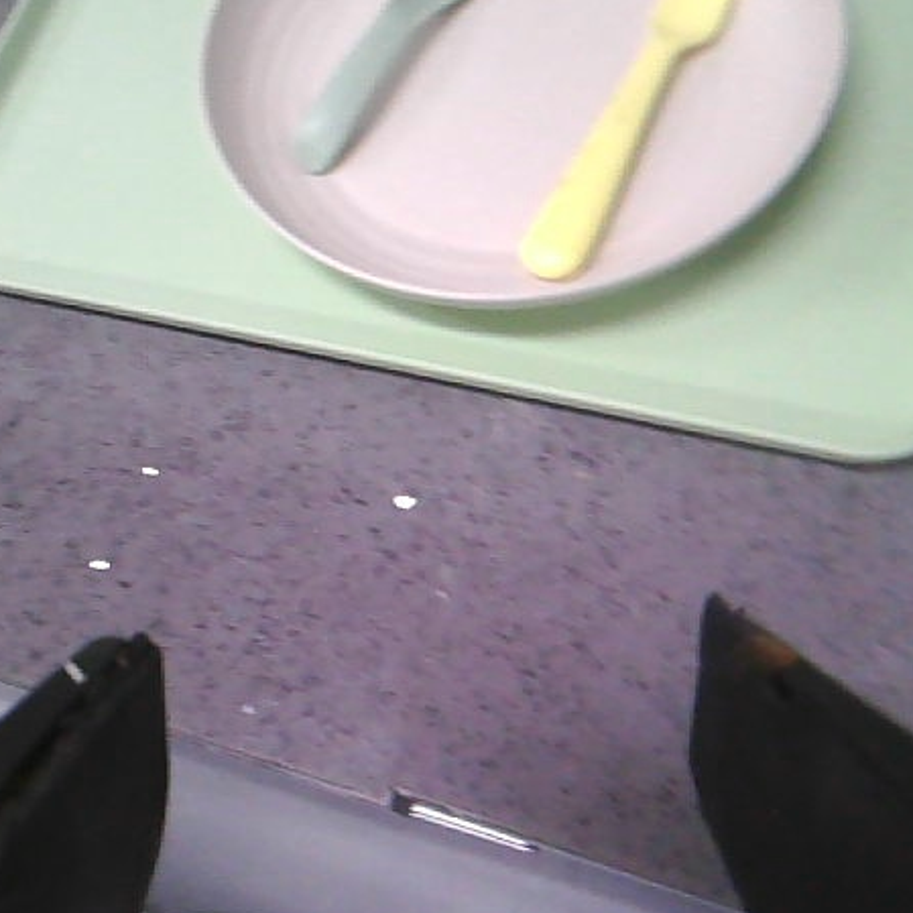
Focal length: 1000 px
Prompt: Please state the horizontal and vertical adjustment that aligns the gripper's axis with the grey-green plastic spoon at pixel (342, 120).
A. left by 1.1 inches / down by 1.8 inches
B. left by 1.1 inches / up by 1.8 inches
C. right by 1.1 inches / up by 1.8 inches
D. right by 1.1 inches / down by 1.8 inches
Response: B

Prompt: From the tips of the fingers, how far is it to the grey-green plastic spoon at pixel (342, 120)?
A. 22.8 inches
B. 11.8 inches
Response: B

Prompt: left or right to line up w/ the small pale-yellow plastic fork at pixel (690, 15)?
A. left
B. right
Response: B

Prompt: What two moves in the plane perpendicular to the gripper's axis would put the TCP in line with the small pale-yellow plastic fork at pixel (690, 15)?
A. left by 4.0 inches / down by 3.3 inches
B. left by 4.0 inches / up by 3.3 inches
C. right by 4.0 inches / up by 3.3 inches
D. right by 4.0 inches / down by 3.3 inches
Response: C

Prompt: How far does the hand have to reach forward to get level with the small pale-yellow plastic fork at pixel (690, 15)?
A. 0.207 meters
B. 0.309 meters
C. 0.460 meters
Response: B

